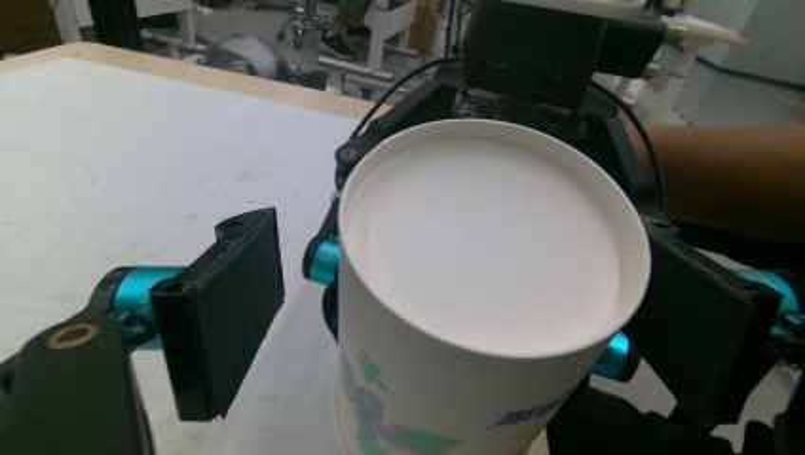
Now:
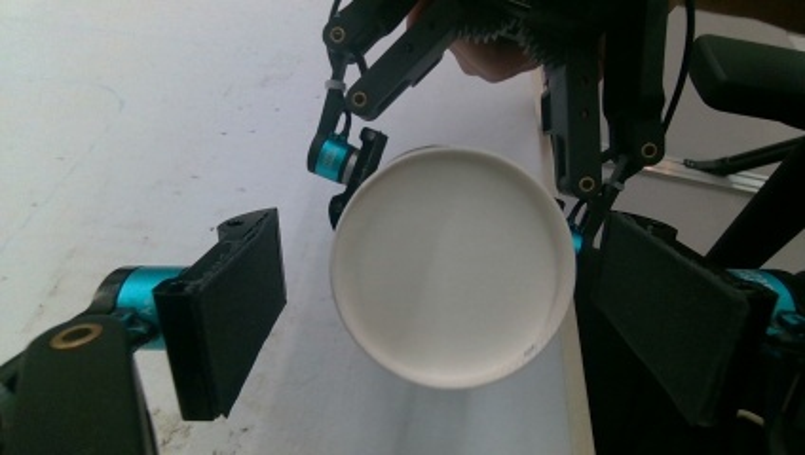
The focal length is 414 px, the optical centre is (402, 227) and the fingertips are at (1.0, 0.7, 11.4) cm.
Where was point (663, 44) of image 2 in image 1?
[632, 149]
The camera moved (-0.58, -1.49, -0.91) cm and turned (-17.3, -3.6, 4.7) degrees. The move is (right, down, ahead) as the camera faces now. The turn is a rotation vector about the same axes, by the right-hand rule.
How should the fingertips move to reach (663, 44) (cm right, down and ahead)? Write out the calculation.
Same point in image 1: (632, 149)
Lens distortion: small
With the camera's turn undone = (632, 149) rotated by (17.3, 3.6, -4.7) degrees = (685, -24)
Parallax in y = -24 - 44 = -68 px
Pixels from centre = -24 - 227 = -251 px
Depth = (focal length · move down - pixels from centre · move ahead) / parallax = (414 · (-1.49) - (-251) · (-0.91)) / (-68) = (-616.86 - 228.41) / (-68) = -845.27 / (-68) = 12.4 cm
Right of the camera = (x - centre x) · depth / focal length = (663 - 402) · 12.4 / 414 = 7.8 cm
Down from the camera = (y - centre y) · depth / focal length = (44 - 227) · 12.4 / 414 = -5.5 cm
From the fingertips = (right, down, depth) - fingertips = (7.8, -5.5, 12.4) - (1.0, 0.7, 11.4) = (6.8, -6.2, 1.0) cm
Is that point where the fingertips would close? no
